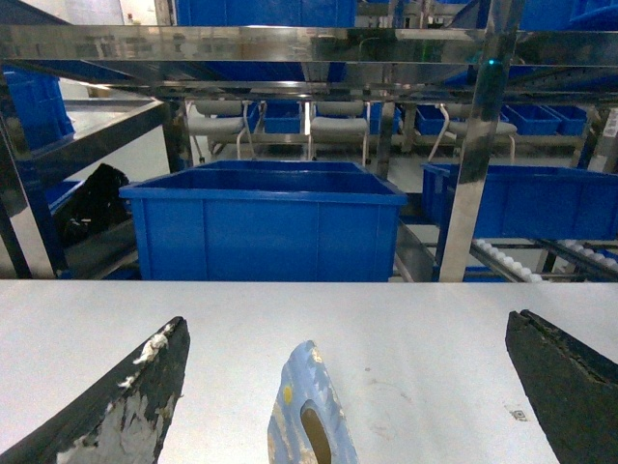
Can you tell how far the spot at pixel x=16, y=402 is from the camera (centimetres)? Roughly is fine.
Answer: The camera is 40 centimetres from the spot at pixel x=16, y=402.
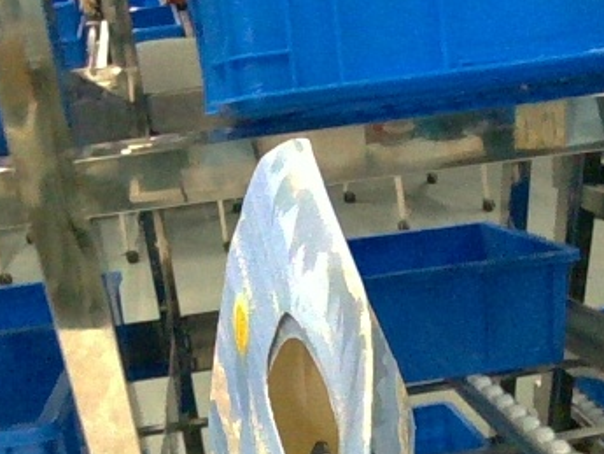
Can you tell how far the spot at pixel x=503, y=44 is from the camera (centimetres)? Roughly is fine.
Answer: The camera is 44 centimetres from the spot at pixel x=503, y=44.
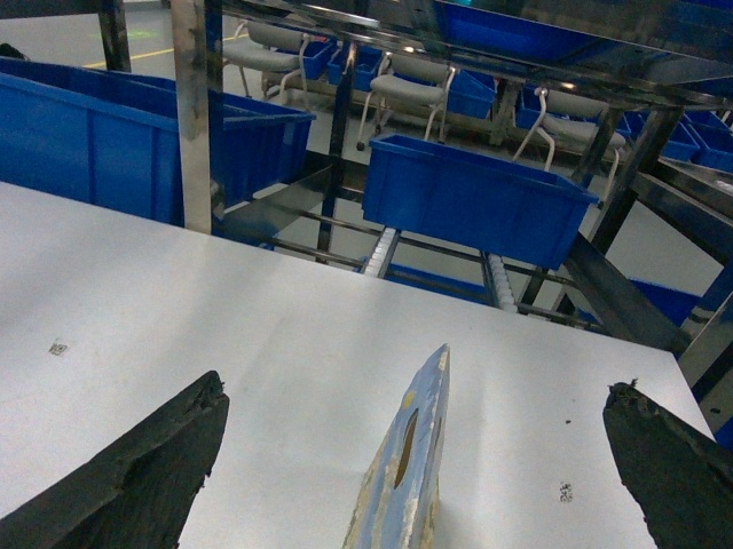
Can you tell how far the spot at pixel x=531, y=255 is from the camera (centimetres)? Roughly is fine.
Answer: The camera is 98 centimetres from the spot at pixel x=531, y=255.
